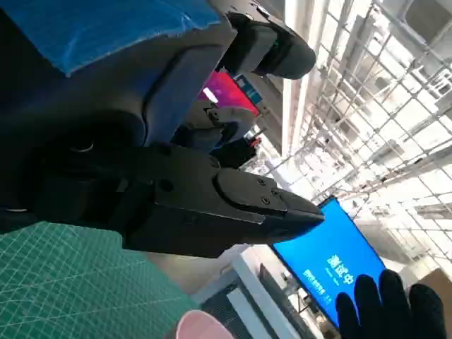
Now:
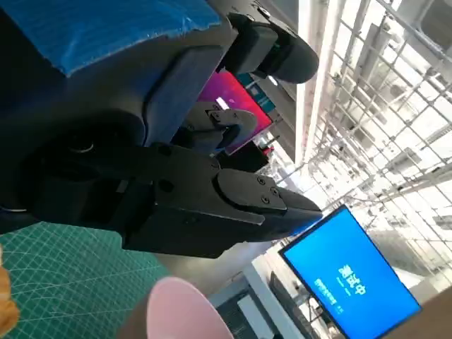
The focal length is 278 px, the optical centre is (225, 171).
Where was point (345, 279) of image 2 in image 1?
[334, 269]
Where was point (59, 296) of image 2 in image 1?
[32, 298]
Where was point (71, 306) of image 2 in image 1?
[46, 309]
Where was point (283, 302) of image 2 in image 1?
[273, 294]
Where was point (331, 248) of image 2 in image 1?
[320, 238]
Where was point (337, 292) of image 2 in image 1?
[325, 282]
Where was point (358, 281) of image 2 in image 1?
[346, 271]
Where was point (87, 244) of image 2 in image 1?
[65, 239]
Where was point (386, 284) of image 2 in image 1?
[373, 273]
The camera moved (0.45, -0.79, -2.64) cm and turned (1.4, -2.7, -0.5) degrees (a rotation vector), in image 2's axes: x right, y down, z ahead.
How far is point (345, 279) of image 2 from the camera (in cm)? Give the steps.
Match in image 1: (334, 269)
Lens distortion: small
With the camera's turn undone = (334, 269) rotated by (-1.4, 2.7, 0.5) degrees = (350, 280)
Shift in x = 350 - 345 = 5 px, too small to triangulate
Depth ≈ 113.4 cm
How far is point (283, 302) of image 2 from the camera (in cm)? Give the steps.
Match in image 1: (273, 294)
Lens distortion: small
With the camera's turn undone = (273, 294) rotated by (-1.4, 2.7, 0.5) degrees = (286, 304)
Shift in x = 286 - 283 = 3 px, too small to triangulate
Depth ≈ 106.9 cm
